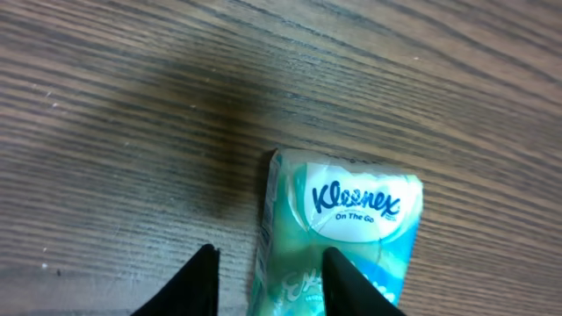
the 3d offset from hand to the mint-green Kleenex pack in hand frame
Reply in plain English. Move the gripper 21 mm to the right, 19 mm up and 4 mm forward.
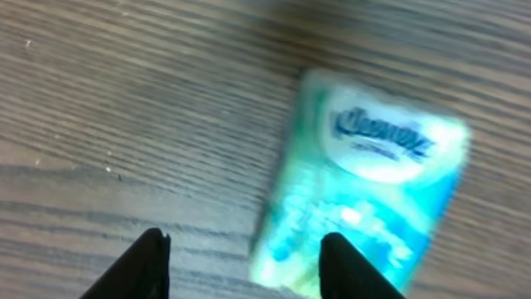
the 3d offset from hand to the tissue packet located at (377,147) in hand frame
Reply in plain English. Move the gripper 41 mm to the right, 1 mm up and 47 mm forward.
